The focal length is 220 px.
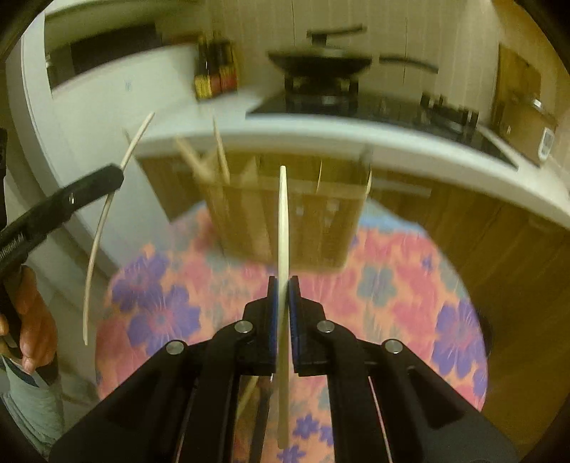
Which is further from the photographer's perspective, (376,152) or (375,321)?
(376,152)

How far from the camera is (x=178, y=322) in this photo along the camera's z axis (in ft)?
0.83

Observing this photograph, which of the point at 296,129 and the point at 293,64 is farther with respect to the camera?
the point at 293,64

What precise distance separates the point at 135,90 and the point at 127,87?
0.04 metres

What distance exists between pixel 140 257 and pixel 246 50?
913 millimetres

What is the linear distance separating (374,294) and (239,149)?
0.26 metres

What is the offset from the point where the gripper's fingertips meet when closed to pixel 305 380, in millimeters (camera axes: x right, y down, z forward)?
(23, 129, 73)

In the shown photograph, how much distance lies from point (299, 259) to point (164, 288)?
20.7 cm

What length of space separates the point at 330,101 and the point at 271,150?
1.270ft

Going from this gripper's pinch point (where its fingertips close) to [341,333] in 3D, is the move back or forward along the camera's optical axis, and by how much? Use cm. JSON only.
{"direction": "back", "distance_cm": 5.6}

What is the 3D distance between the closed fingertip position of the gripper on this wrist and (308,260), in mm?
157

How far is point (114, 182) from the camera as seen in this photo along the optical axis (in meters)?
0.11

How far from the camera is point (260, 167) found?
0.883ft

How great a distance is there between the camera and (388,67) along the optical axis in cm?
61.2

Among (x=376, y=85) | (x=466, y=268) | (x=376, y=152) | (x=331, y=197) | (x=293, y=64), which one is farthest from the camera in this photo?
(x=376, y=85)

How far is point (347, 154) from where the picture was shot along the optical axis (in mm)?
371

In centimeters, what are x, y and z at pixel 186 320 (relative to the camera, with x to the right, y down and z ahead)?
(-13.0, 11.9, 25.6)

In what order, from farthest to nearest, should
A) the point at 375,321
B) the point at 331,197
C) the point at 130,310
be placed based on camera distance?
the point at 130,310
the point at 375,321
the point at 331,197

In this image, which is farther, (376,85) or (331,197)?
(376,85)

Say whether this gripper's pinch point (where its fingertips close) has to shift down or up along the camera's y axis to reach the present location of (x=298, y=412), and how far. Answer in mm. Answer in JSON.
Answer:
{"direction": "down", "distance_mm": 159}

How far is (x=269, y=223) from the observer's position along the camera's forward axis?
0.24m

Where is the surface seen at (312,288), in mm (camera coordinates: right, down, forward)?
(38, 75, 281)

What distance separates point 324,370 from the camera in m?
0.07

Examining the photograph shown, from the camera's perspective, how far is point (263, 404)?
18.4 centimetres

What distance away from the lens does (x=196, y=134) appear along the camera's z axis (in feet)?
1.37

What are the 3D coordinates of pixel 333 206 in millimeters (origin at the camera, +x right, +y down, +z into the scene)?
(48, -24, 204)

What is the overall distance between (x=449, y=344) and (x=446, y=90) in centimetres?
95.0
